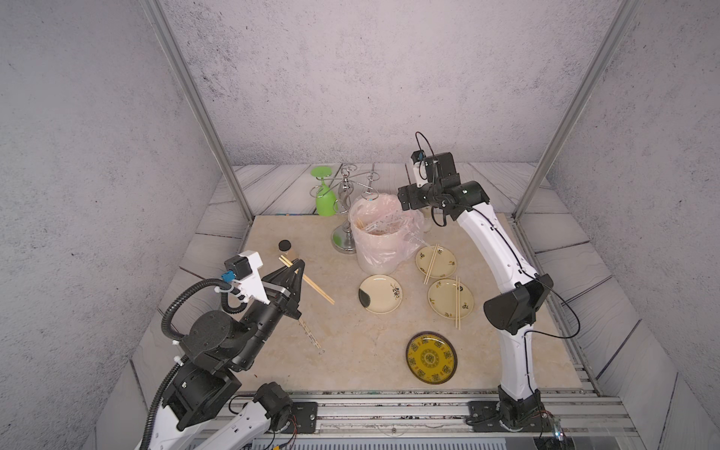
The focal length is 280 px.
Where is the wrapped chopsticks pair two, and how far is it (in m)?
(327, 351), 0.867 m
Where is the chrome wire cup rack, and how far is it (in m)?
(343, 203), 0.984 m
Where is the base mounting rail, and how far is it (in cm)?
(569, 414), 76.0 cm
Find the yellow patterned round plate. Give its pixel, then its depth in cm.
(431, 356), 85.1 cm
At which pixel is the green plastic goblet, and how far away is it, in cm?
(325, 199), 103.6 cm
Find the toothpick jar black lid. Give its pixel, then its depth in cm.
(285, 245), 102.2 cm
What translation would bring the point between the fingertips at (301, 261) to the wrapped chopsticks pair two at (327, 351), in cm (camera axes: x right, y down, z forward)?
0.7, 30.2, 30.9
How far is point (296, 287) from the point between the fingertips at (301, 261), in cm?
5.3
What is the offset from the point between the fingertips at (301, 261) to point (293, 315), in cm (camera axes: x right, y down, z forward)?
0.1, 9.0, -6.3
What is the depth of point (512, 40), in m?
0.781
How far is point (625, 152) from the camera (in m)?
0.743
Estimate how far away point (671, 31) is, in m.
0.630
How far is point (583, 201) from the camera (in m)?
0.895
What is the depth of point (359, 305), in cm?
95.5
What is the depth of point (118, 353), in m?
0.614
